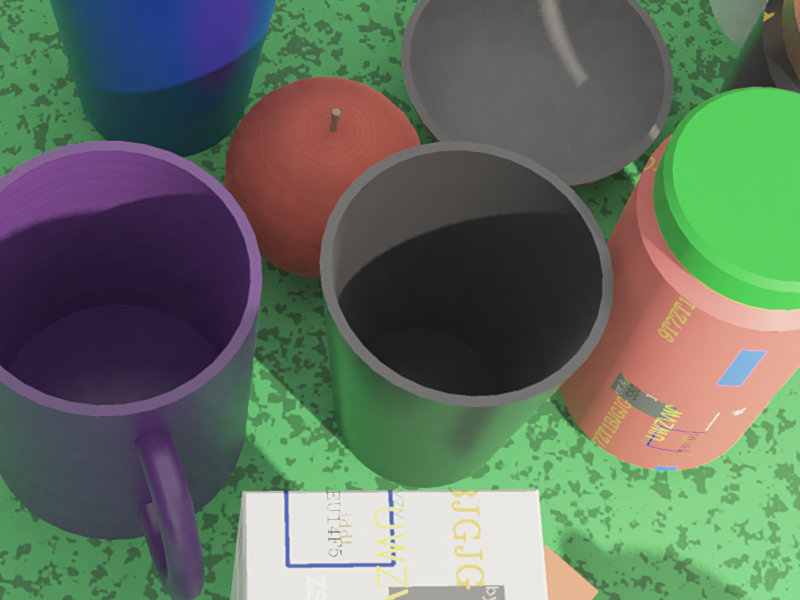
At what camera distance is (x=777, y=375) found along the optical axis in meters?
0.487

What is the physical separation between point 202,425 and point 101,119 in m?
0.147

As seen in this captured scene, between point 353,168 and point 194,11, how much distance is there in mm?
70

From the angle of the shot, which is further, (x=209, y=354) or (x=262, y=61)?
(x=262, y=61)

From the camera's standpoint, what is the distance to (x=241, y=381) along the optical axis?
1.550ft

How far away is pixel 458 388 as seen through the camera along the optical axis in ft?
1.819

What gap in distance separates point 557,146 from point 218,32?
0.145 m

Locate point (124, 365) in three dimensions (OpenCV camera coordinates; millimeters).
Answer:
(-87, 21, 544)

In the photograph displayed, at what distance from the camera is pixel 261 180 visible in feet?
1.726

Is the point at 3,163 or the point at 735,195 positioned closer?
the point at 735,195

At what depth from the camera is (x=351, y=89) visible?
53.8cm

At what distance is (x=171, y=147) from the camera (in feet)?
1.883

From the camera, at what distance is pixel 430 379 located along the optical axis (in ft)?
1.819

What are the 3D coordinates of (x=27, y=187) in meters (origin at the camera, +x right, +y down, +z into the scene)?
(-0.101, -0.031, 0.466)

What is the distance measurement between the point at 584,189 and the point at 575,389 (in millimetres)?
88

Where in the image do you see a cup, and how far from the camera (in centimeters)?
[455,305], 54.8 centimeters

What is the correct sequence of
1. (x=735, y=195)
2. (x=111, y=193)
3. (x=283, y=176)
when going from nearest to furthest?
(x=735, y=195) → (x=111, y=193) → (x=283, y=176)

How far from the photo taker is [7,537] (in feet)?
1.704
